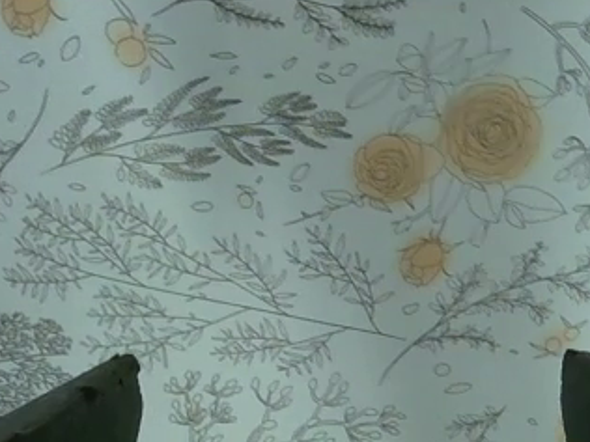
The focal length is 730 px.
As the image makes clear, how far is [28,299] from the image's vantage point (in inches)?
11.55

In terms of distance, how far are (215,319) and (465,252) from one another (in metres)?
0.103

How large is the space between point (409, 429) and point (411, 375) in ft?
0.082

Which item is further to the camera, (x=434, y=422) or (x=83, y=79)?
(x=434, y=422)

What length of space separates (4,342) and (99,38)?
0.409 feet

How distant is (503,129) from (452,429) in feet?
0.419

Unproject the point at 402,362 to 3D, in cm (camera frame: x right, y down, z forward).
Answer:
(4.5, 5.9, 29.7)

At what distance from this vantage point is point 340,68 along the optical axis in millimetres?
274

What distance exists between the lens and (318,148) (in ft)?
0.918

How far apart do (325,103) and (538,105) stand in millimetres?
81

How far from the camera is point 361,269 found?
11.39 inches

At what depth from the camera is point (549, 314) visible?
29.2 centimetres

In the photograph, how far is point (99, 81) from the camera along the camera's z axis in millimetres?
276

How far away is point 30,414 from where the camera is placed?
0.361 feet

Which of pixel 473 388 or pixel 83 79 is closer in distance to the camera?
pixel 83 79

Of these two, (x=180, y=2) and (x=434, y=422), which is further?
(x=434, y=422)

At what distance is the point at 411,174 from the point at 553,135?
0.057 metres

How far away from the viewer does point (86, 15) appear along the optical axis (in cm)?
27.1

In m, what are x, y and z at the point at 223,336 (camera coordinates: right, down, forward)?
(-0.029, 0.047, 0.296)

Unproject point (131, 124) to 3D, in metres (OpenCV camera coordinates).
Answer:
(-0.060, -0.035, 0.279)

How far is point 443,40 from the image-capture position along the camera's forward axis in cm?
27.1
